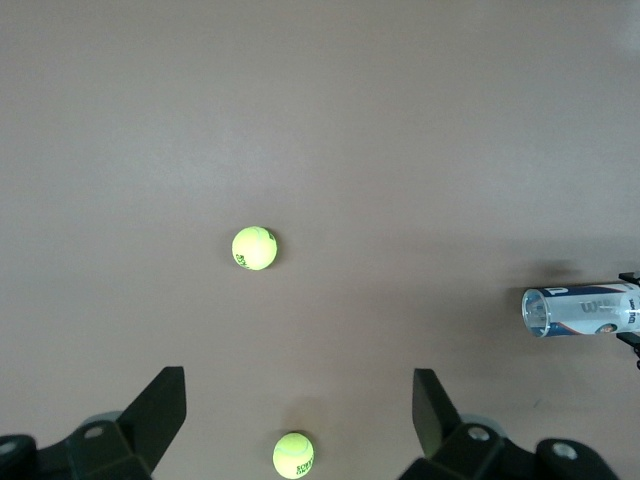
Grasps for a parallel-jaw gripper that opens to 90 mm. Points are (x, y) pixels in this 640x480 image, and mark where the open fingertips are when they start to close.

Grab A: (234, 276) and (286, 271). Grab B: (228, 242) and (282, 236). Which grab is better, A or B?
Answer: B

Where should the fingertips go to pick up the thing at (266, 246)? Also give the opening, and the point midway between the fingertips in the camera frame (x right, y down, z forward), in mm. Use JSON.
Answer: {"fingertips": [[239, 225], [272, 269]], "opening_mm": 86, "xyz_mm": [-104, 5, 605]}

